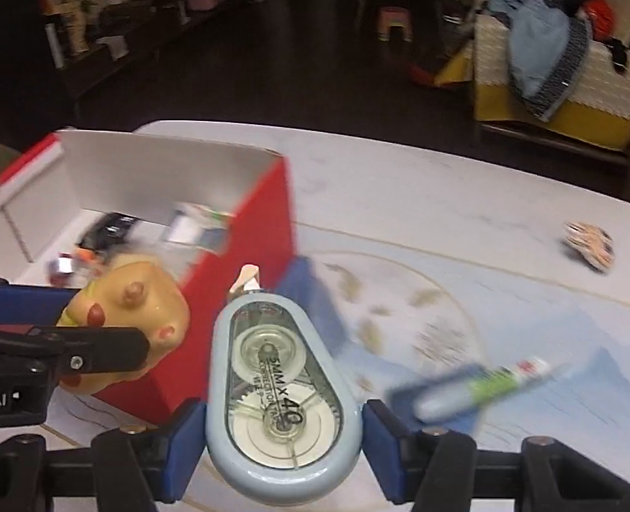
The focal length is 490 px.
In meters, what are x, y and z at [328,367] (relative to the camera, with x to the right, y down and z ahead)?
(0.004, 0.034, 0.146)

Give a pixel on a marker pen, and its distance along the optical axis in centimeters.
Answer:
(487, 386), 32.8 centimeters

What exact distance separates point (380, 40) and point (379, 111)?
1151 mm

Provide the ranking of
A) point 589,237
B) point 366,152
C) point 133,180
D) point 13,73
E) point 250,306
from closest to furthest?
point 250,306, point 589,237, point 133,180, point 366,152, point 13,73

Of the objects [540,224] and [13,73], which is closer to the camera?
[540,224]

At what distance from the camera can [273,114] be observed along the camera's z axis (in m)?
2.26

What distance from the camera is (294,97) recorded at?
7.870ft

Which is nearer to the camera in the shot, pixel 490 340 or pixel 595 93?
pixel 490 340

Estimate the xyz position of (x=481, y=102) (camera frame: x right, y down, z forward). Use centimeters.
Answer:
(66.3, -61.5, 180.0)

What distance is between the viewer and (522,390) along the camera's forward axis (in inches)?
13.50

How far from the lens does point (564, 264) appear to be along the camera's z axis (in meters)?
0.44

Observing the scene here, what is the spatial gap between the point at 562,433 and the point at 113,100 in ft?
9.28

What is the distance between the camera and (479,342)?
1.241ft

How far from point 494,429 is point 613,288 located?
0.692 ft

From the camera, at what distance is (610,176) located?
5.830 feet

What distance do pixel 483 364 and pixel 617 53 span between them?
5.582 feet

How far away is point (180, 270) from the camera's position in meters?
0.35

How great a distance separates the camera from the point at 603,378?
1.125 feet
